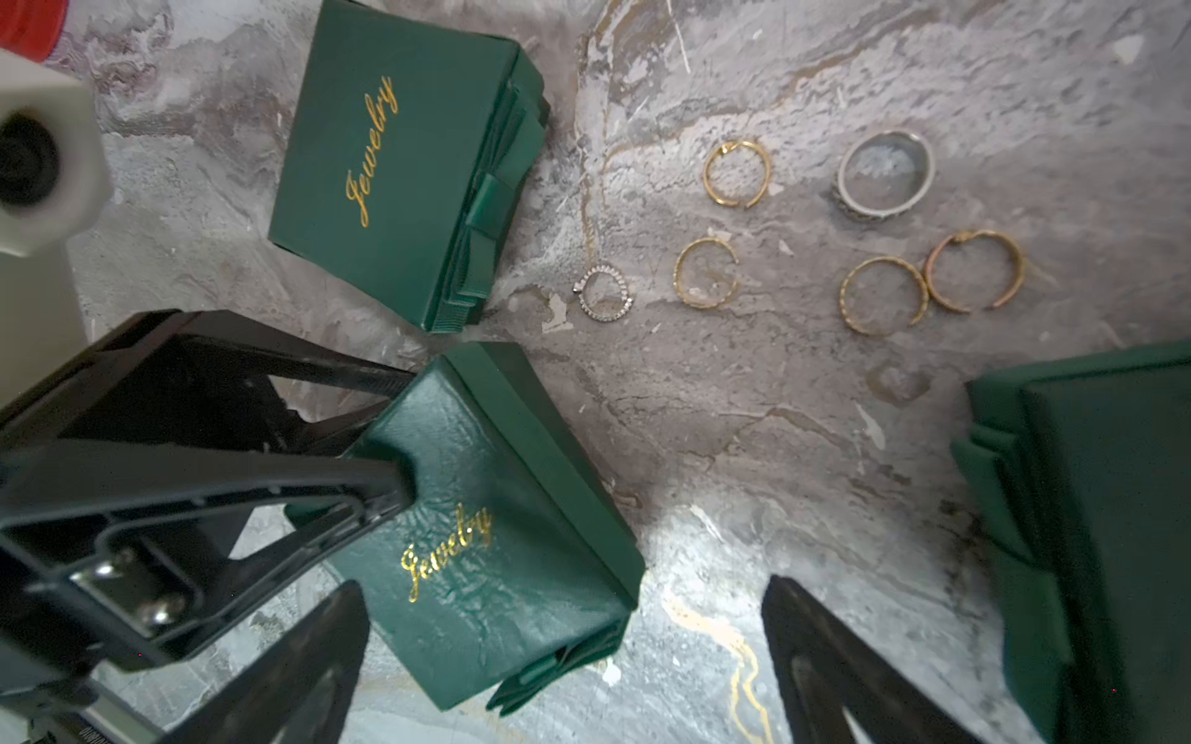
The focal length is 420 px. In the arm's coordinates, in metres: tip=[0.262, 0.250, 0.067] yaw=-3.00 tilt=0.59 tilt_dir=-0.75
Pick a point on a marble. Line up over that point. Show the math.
Marble: pixel (767, 429)
Going straight down, the gripper lands at: (612, 553)
Error right in the image ~ 0.041 m
Error up in the image ~ 0.033 m
Image right, in the arm's axes = (cos(yaw), sin(yaw)) = (cos(-3.00), sin(-3.00)) = (-0.990, -0.141)
Image up, in the arm's axes = (-sin(yaw), cos(yaw)) = (0.141, -0.990)
Move = error right * image right + error up * image up = 0.041 * (-0.990, -0.141) + 0.033 * (0.141, -0.990) = (-0.036, -0.038) m
Target = tip + move = (0.262, 0.250) + (-0.036, -0.038) = (0.226, 0.212) m
Distance to move = sqrt((-0.036)**2 + (-0.038)**2) = 0.052 m
Lined up before the move (within 0.02 m)? 0.052 >= 0.02, so no
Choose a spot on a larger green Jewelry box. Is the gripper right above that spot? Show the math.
Larger green Jewelry box: pixel (419, 119)
Going straight down, the gripper lands at: (612, 553)
Error right in the image ~ -0.061 m
Error up in the image ~ 0.124 m
Image right, in the arm's axes = (cos(yaw), sin(yaw)) = (cos(-3.00), sin(-3.00)) = (-0.990, -0.141)
Image up, in the arm's axes = (-sin(yaw), cos(yaw)) = (0.141, -0.990)
Move = error right * image right + error up * image up = -0.061 * (-0.990, -0.141) + 0.124 * (0.141, -0.990) = (0.078, -0.114) m
Target = tip + move = (0.262, 0.250) + (0.078, -0.114) = (0.340, 0.136) m
Distance to move = sqrt(0.078**2 + (-0.114)**2) = 0.138 m
Lined up (within 0.02 m)? 0.138 >= 0.02, so no
